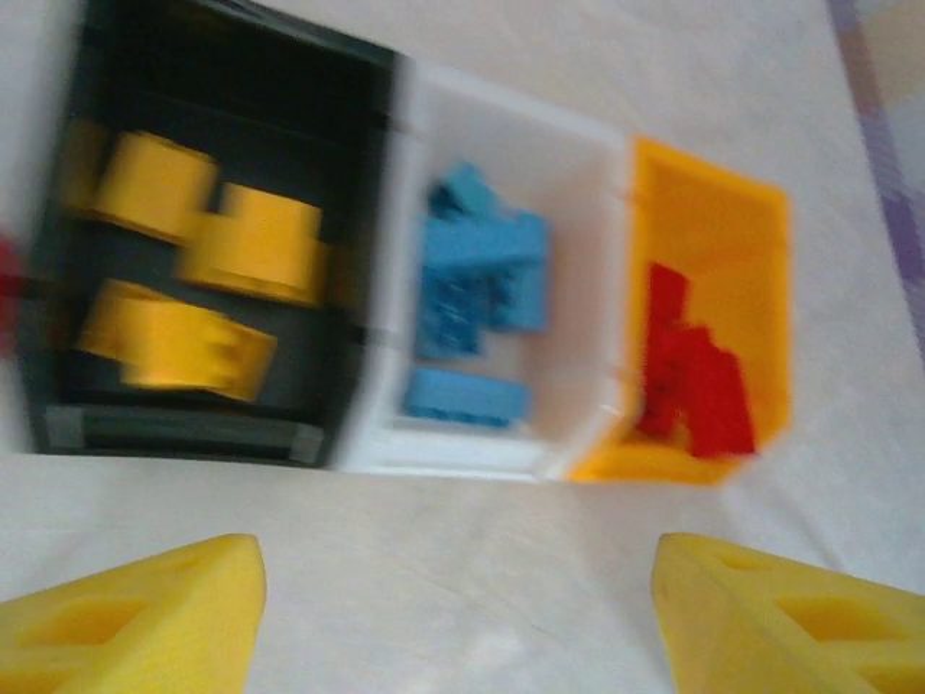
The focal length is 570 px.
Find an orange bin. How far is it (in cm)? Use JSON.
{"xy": [723, 203], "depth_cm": 32.6}
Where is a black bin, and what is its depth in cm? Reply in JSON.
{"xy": [174, 431], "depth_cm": 22.5}
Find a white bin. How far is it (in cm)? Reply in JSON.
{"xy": [463, 451], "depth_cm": 27.3}
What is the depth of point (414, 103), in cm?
23.9
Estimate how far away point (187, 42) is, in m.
0.227
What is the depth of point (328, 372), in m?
0.252
